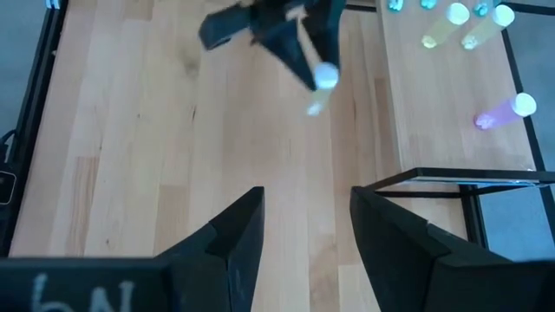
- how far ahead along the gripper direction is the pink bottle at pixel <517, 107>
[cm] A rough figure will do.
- 23 centimeters
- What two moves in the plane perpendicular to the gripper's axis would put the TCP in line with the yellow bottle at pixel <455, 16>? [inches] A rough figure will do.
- right: 8 inches and up: 4 inches
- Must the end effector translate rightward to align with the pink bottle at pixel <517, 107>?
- yep
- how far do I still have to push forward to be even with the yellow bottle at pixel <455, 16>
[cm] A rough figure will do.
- 29 centimeters
